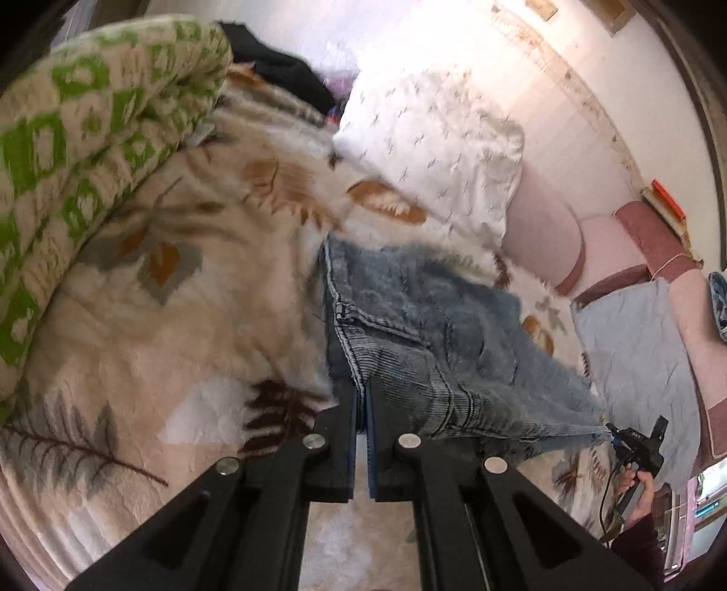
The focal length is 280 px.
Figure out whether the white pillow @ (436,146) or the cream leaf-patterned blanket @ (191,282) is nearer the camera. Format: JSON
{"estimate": "cream leaf-patterned blanket"}
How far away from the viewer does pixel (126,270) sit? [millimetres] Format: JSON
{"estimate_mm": 151}
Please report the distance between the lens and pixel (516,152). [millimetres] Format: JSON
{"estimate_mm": 468}
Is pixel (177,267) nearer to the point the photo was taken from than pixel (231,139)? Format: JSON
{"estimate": true}
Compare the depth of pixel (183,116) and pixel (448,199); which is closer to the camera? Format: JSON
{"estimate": "pixel (183,116)"}
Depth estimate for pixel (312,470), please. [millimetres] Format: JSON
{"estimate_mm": 68}
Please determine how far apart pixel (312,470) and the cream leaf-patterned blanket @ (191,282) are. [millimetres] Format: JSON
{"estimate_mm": 154}
